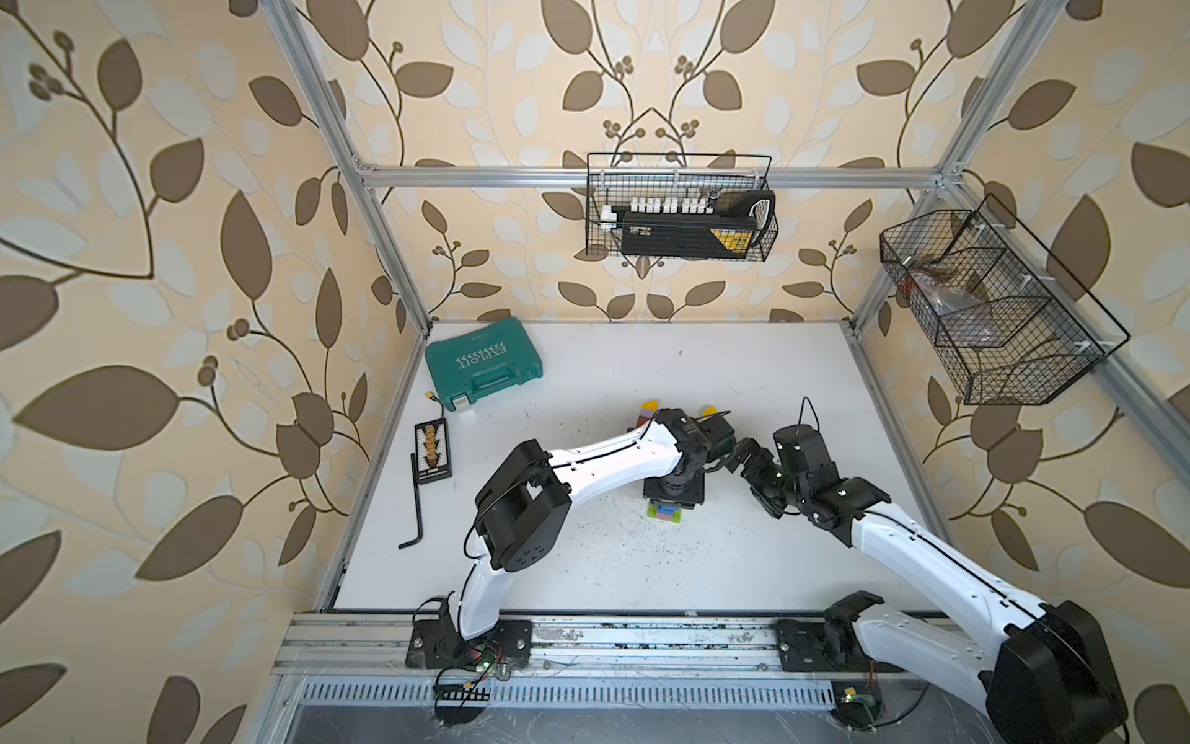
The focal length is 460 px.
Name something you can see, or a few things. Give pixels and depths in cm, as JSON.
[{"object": "green plastic tool case", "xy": [470, 368], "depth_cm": 107.3}, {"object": "aluminium base rail", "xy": [659, 661], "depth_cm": 74.4}, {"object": "black parallel charging board", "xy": [436, 451], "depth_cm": 97.1}, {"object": "red black cable yellow plug", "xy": [442, 416], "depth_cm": 103.4}]
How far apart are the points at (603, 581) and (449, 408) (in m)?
0.510
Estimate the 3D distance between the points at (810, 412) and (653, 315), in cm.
59.4
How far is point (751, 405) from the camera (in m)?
1.067
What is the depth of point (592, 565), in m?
0.845
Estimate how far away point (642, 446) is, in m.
0.578
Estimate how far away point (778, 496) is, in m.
0.715
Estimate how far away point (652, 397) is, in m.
1.070
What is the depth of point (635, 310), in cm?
123.7
